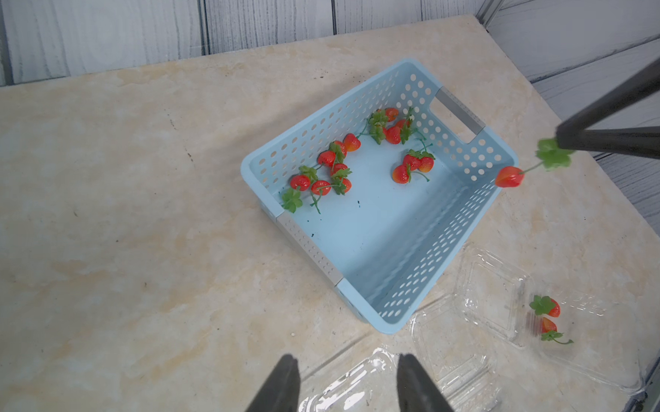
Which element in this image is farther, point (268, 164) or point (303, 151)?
point (303, 151)

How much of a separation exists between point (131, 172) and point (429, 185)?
39.1 centimetres

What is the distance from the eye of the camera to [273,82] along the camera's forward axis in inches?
15.90

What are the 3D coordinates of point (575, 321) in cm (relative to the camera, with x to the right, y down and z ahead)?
(35.6, 15.6, 34.4)

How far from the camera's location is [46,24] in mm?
305

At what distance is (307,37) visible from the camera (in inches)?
18.34

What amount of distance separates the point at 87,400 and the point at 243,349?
0.129 m

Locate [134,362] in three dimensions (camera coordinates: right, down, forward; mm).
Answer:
(-182, 137, 235)

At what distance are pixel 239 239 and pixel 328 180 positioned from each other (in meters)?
0.133

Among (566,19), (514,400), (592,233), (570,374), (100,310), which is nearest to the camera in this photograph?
(100,310)

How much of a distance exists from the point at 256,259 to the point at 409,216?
20.9 centimetres

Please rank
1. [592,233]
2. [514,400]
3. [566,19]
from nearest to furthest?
1. [514,400]
2. [592,233]
3. [566,19]

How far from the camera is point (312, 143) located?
1.025 ft

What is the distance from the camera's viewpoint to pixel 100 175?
29.6 cm

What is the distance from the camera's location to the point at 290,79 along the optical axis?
1.359 ft

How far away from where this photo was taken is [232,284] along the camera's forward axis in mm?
276

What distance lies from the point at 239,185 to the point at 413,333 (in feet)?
0.893

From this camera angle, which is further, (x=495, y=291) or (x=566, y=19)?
(x=566, y=19)

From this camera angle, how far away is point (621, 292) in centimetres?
38.4

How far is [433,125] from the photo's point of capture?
37.5 cm

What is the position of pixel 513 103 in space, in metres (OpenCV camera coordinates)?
(0.384, -0.202, 0.521)

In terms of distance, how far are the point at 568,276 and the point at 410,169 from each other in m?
0.295

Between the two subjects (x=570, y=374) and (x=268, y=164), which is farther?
(x=570, y=374)
